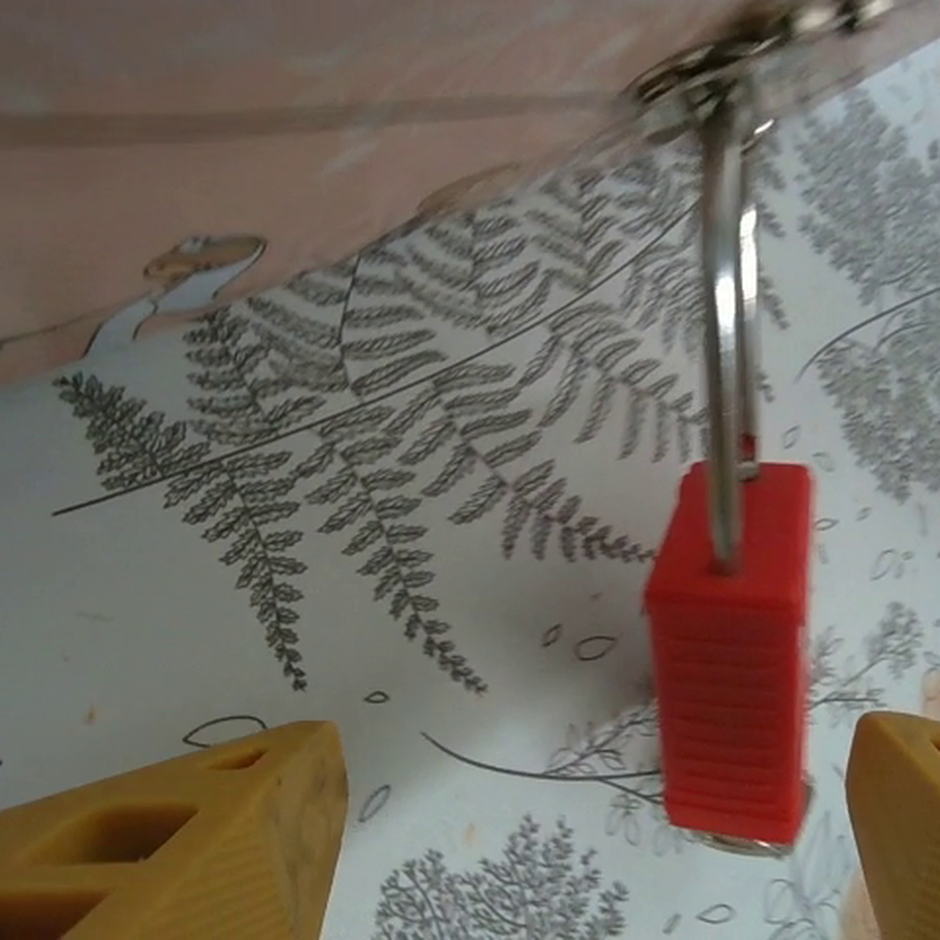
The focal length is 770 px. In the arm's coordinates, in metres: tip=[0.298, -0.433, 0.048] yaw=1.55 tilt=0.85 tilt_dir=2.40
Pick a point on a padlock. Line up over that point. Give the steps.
Padlock: pixel (727, 588)
Where the gripper would land: (469, 722)
Error right in the image ≈ 0.015 m
Error up in the image ≈ 0.020 m
Image right, in the arm's axes = (cos(yaw), sin(yaw)) = (cos(1.55), sin(1.55)) = (0.021, 1.000)
Image up, in the arm's axes = (-sin(yaw), cos(yaw)) = (-1.000, 0.021)
Move = error right · image right + error up · image up = 0.015 · (0.021, 1.000) + 0.020 · (-1.000, 0.021) = (-0.020, 0.015) m
New position = tip + move = (0.298, -0.433) + (-0.020, 0.015) = (0.278, -0.418) m
Length of the move = √((-0.020)² + 0.015²) = 0.025 m
Already lined up (within 0.02 m)? 0.025 ≥ 0.02, so no
